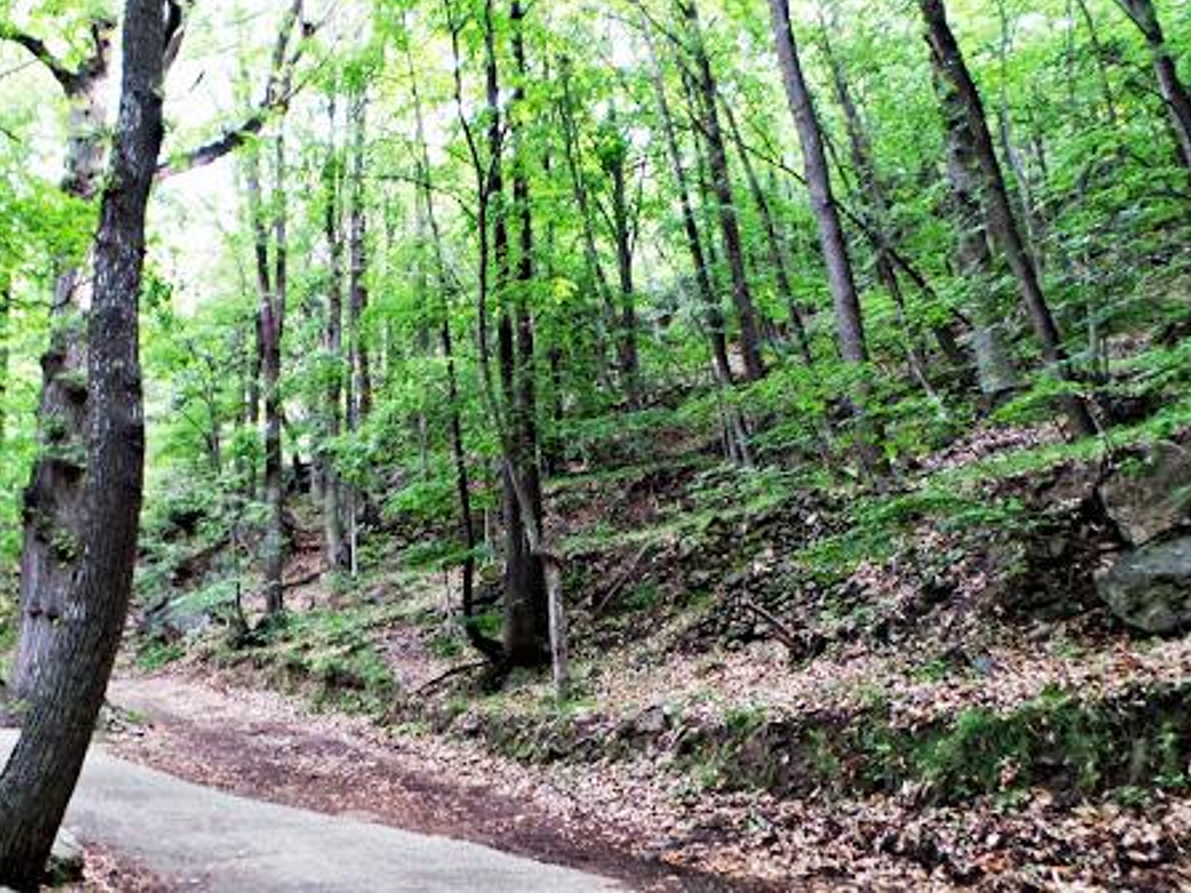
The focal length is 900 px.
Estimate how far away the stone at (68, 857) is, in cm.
596.1
